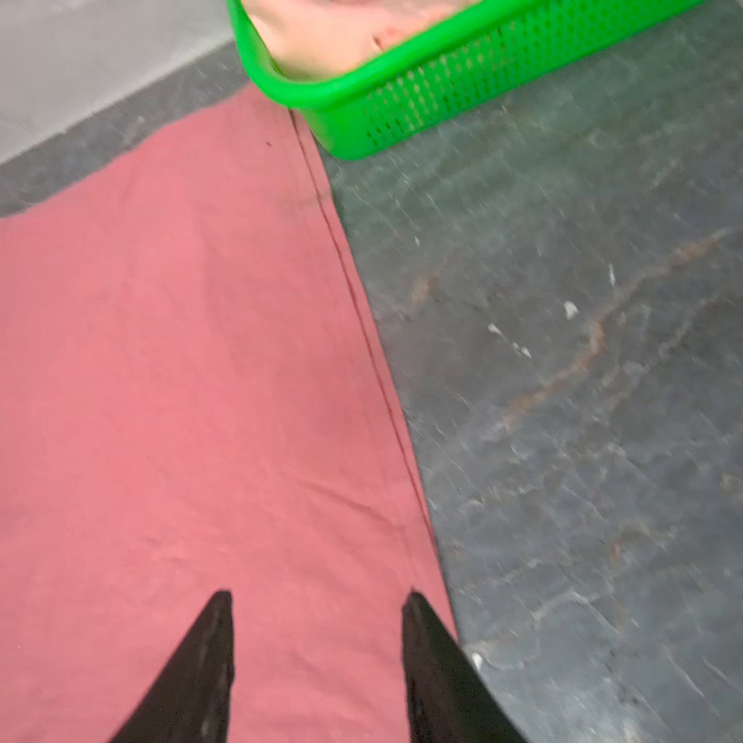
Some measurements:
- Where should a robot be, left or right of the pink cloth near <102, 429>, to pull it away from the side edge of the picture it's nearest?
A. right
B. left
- A
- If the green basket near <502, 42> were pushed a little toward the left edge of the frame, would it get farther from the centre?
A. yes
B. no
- B
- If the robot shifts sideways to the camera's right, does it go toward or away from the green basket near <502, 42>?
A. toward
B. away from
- A
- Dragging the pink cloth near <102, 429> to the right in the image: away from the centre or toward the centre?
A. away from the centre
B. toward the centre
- B
